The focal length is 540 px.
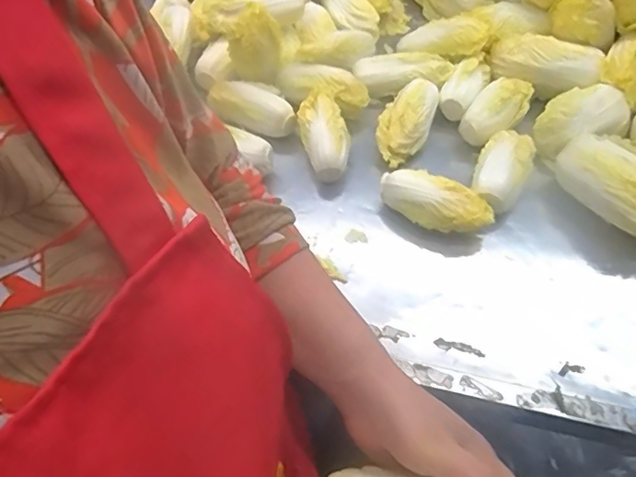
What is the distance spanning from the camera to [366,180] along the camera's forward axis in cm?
61.4

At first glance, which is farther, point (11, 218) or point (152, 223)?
point (152, 223)

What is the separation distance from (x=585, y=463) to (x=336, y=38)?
2.252 ft

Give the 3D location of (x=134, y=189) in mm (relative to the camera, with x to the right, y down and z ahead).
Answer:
(-67, -18, 201)

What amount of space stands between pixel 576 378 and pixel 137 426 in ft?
1.336

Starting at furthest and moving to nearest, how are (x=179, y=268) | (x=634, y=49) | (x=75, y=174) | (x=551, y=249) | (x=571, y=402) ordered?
(x=634, y=49)
(x=551, y=249)
(x=571, y=402)
(x=179, y=268)
(x=75, y=174)

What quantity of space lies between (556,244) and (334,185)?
0.813 feet

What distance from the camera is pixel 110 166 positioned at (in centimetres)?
19.4

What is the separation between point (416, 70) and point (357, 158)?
0.142 metres

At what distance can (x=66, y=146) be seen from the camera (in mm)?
185

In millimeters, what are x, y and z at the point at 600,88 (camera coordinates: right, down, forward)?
(332, -176, 622)

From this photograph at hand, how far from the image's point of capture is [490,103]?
24.19 inches

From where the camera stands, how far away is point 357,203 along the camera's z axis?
59.3 cm

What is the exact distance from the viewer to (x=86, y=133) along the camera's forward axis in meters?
0.188

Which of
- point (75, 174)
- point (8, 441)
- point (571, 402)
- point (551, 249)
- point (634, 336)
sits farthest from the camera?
point (551, 249)

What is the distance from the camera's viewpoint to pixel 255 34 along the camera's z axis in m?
0.616

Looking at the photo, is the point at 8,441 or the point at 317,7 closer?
the point at 8,441

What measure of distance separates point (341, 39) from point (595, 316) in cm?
43.3

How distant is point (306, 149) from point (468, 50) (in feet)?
0.799

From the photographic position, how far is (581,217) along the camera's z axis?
0.589 meters

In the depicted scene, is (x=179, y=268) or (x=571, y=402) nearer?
(x=179, y=268)

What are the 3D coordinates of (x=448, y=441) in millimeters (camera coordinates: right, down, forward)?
(76, 117, 311)

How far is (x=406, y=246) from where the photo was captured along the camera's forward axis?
573 mm
